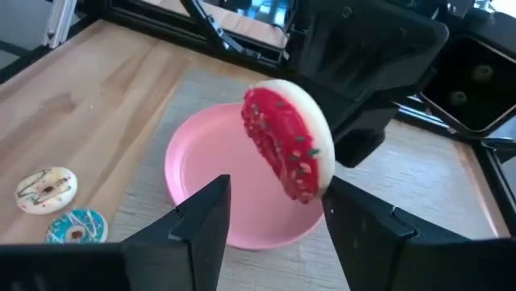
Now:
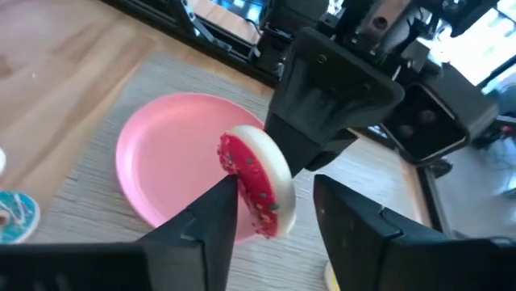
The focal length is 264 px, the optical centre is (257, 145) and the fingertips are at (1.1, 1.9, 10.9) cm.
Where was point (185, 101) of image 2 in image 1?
[223, 112]
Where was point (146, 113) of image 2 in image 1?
[188, 127]
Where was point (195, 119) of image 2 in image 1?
[234, 127]
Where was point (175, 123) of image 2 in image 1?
[215, 133]
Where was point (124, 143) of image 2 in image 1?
[171, 157]
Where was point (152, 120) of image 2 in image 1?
[195, 133]
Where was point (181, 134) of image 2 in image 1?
[222, 143]
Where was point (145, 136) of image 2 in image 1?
[189, 148]
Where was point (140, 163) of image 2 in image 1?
[187, 174]
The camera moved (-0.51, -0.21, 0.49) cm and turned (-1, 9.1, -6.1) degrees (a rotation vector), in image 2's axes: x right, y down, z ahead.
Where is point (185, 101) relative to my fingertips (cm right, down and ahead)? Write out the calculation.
Match in image 1: (223, 112)
Lens distortion: small
With the camera's turn undone = (223, 112) rotated by (1, -9.1, 6.1) degrees = (183, 100)
Parallax in x = 183 - 185 = -2 px, too small to triangulate
Depth ~ 34.4 cm
Right of the camera = (x - centre x) * depth / focal length = (185 - 257) * 34.4 / 264 = -9.4 cm
Down from the camera = (y - centre y) * depth / focal length = (101 - 145) * 34.4 / 264 = -5.7 cm
Offset = (right, down, depth) - fingertips = (-9.4, -5.7, 34.4) - (1.1, 1.9, 10.9) = (-10.5, -7.6, 23.5) cm
Between the fingers? no
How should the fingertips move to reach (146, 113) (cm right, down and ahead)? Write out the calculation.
Match in image 1: (188, 127)
Lens distortion: small
With the camera's turn undone = (188, 127) rotated by (1, -9.1, 6.1) degrees = (144, 111)
Parallax in x = 144 - 146 = -2 px, too small to triangulate
Depth ~ 30.8 cm
Right of the camera ~ -13.1 cm
Down from the camera ~ -3.8 cm
Offset = (right, down, depth) - fingertips = (-13.1, -3.8, 30.8) - (1.1, 1.9, 10.9) = (-14.2, -5.7, 19.9) cm
Between the fingers? no
